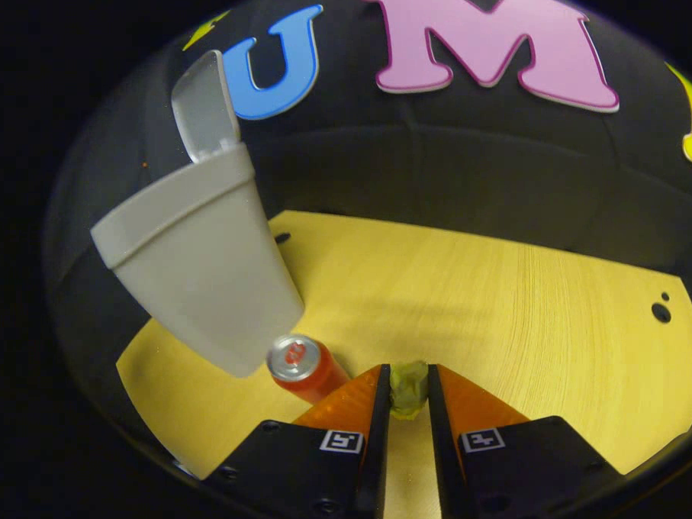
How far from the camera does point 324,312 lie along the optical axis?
1.205 ft

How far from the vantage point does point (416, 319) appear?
0.313 metres

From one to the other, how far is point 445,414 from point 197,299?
0.248m

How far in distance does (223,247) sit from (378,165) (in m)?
0.326

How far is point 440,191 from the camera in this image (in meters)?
0.403

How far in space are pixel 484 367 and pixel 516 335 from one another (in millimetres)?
71

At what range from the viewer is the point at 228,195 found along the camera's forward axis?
0.225 meters

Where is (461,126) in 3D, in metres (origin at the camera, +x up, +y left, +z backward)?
(0.231, -0.158, -0.285)

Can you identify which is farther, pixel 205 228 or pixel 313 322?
pixel 313 322

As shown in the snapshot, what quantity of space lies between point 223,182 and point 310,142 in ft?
1.013

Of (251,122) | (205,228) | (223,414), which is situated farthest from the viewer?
(251,122)

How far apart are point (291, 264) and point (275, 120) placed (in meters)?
0.360

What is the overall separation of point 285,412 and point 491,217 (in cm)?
48.0

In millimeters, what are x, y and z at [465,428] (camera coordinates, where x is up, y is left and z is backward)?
(-71, -39, -61)

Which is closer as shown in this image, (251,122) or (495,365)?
(495,365)

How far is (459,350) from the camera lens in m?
0.255

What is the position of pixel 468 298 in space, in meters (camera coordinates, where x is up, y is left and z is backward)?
(-0.064, -0.176, -0.319)

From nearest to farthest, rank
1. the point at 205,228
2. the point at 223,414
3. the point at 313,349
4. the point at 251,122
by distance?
the point at 313,349
the point at 205,228
the point at 223,414
the point at 251,122

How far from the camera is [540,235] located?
34.3 centimetres

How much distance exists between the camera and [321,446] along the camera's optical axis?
56mm

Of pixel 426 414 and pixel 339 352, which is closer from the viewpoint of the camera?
pixel 426 414

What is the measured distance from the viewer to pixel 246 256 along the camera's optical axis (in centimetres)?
26.5

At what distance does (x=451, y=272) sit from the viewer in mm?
371
